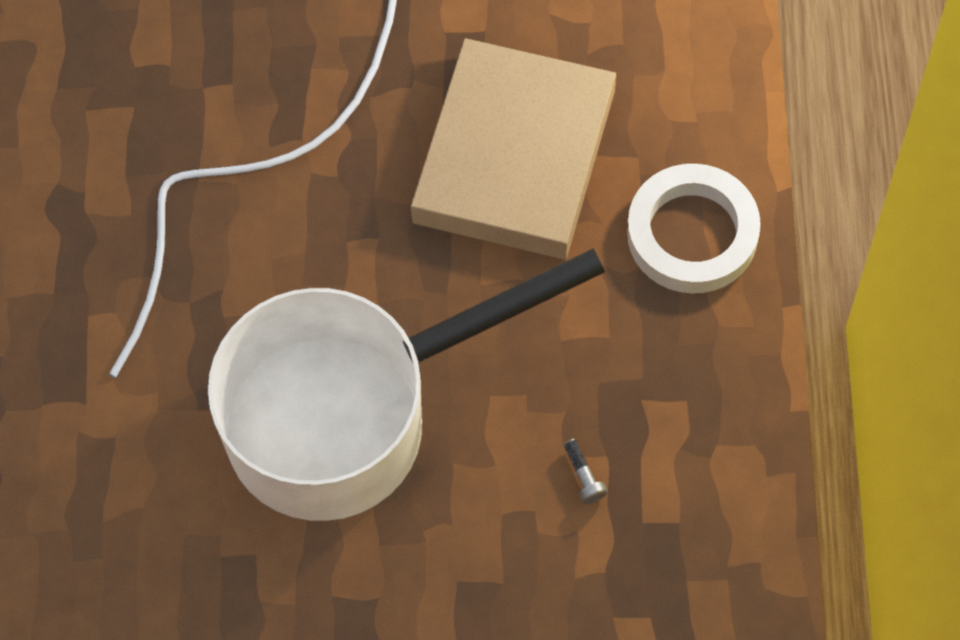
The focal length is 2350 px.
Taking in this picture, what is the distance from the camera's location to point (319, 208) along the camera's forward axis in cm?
205.4

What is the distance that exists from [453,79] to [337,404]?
312 millimetres

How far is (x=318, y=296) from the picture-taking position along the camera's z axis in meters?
1.925

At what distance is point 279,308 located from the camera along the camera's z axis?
1931mm

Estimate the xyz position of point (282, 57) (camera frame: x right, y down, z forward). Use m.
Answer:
(-0.178, -0.236, 2.116)

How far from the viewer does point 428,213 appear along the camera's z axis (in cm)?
201.9

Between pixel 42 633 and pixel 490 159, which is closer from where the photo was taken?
pixel 42 633

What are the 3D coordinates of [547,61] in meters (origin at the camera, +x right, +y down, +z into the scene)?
(0.059, -0.228, 2.071)

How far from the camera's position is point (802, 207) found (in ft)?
10.155

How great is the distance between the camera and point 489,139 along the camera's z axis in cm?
204.1

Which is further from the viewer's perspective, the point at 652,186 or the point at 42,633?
the point at 652,186

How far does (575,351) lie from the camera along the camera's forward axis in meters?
1.995

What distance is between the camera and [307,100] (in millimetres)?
2098

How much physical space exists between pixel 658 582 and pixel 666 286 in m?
0.264

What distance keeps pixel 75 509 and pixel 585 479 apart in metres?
0.422

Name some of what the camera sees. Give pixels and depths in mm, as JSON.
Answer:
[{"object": "bolt", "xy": [584, 475], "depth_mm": 1932}]

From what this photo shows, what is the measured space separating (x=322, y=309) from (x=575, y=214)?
23.6 cm
